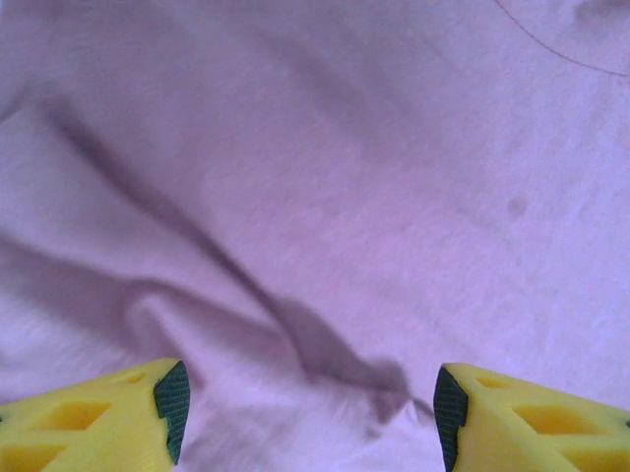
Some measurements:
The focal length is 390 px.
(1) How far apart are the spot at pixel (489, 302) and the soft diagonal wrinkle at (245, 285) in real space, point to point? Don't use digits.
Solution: thirteen centimetres
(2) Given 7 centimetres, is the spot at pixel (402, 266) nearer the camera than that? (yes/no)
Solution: no
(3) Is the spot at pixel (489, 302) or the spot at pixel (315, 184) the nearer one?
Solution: the spot at pixel (315, 184)
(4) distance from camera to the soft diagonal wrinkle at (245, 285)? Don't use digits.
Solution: fifteen centimetres
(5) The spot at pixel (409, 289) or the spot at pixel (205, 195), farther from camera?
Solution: the spot at pixel (409, 289)
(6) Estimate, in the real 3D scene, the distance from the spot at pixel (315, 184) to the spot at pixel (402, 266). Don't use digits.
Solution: six centimetres
